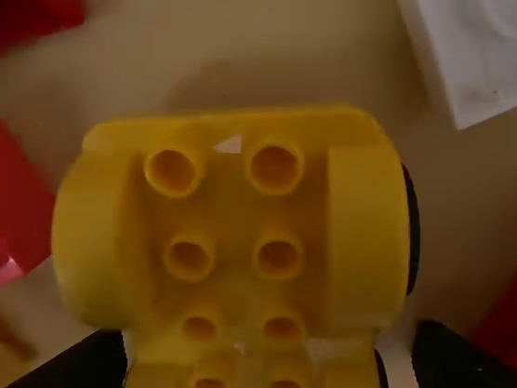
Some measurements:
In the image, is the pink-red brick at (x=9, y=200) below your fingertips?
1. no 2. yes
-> 1
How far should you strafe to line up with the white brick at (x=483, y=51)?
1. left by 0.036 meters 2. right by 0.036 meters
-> 2
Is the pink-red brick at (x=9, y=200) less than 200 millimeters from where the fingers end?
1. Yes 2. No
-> 1
